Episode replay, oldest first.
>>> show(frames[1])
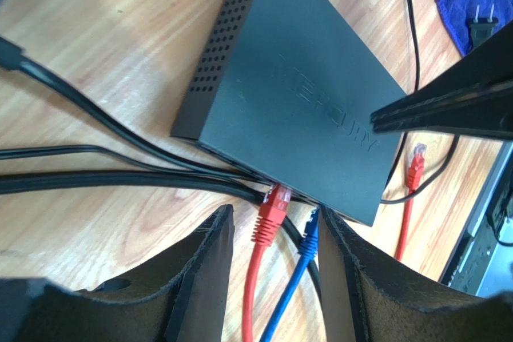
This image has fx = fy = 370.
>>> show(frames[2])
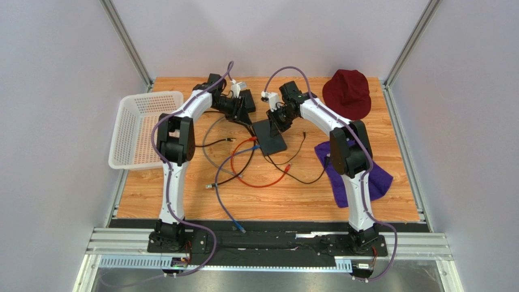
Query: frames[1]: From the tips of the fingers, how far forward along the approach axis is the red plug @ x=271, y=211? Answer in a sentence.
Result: It's 3.0 centimeters.
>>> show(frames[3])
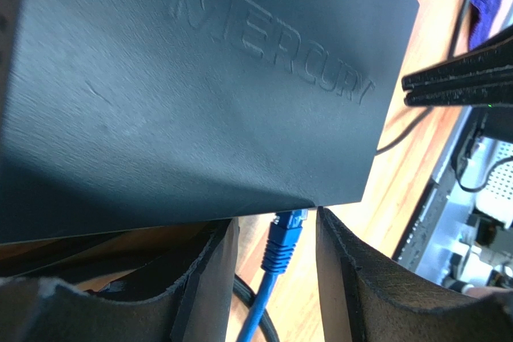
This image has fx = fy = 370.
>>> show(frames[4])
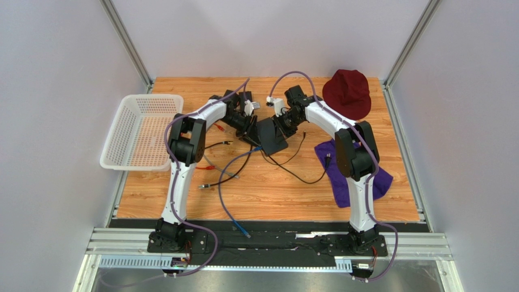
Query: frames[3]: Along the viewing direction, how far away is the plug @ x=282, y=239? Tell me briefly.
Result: Maybe 15.6 centimeters.
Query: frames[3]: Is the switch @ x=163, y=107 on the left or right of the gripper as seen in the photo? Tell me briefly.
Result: Easy: left.
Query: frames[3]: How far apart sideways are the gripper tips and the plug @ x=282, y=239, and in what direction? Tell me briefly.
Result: Should be 0.3 centimeters to the right.
